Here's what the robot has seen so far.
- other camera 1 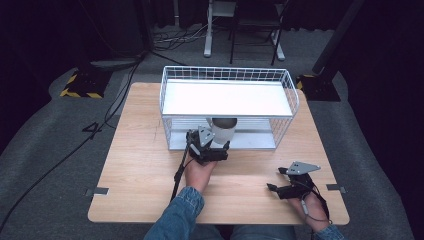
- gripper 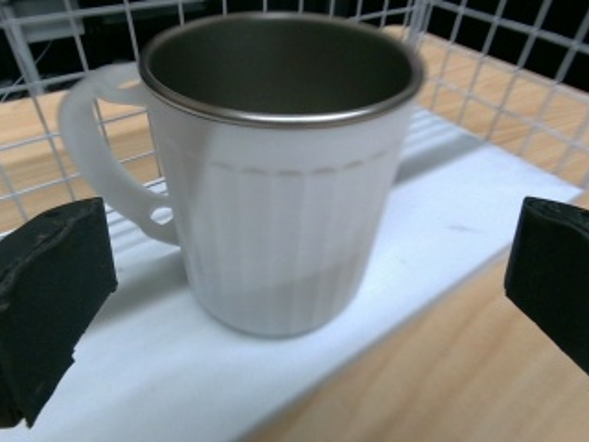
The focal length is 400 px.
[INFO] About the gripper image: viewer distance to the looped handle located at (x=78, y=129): 14.6 centimeters
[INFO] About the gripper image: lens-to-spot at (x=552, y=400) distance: 17.8 centimeters
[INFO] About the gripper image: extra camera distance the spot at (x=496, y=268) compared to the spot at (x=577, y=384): 4.7 centimeters
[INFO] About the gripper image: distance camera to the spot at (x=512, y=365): 18.9 centimeters
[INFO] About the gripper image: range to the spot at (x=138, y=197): 17.2 centimeters
